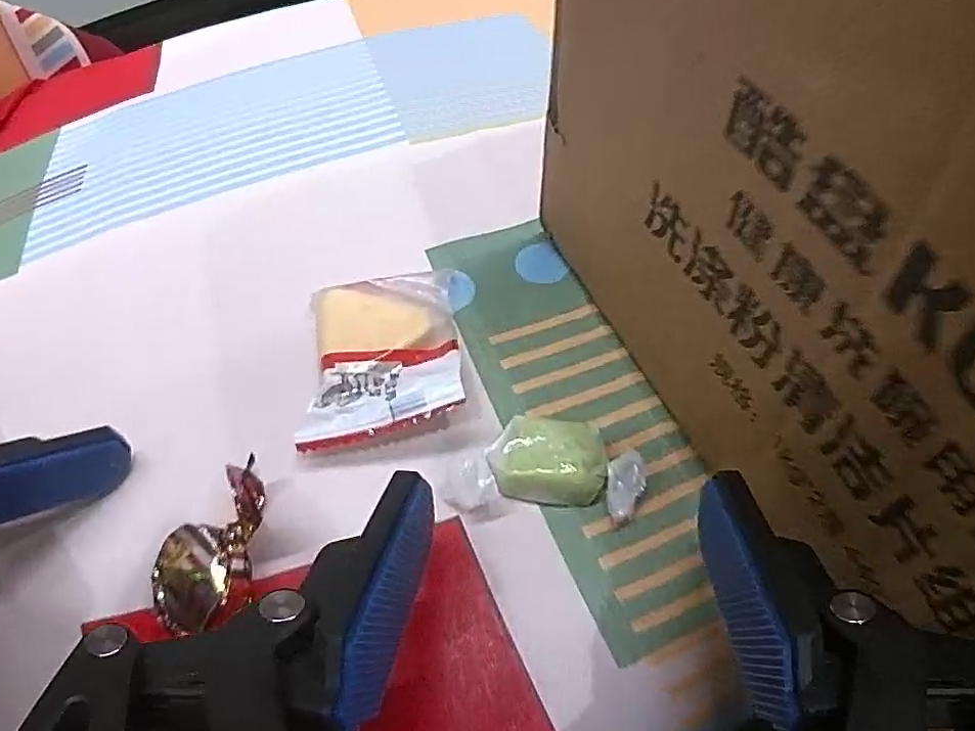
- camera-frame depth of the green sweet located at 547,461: 0.141m
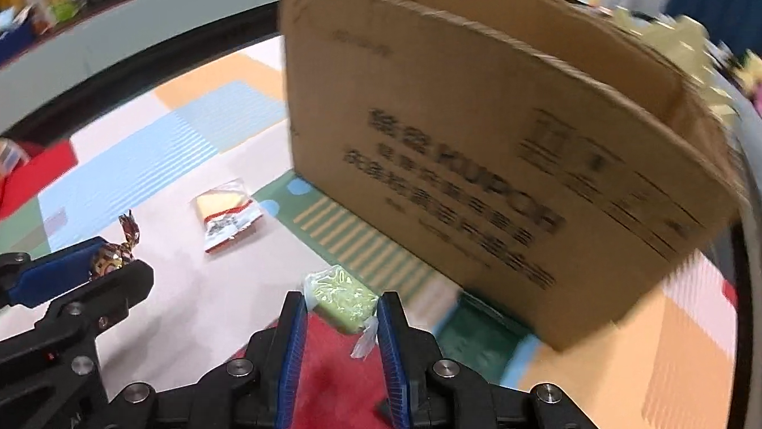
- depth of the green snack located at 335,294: 0.121m
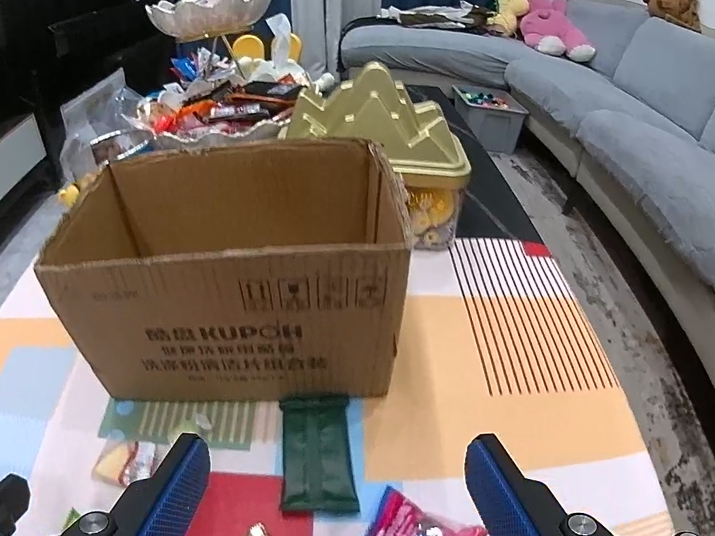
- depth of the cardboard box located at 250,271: 0.218m
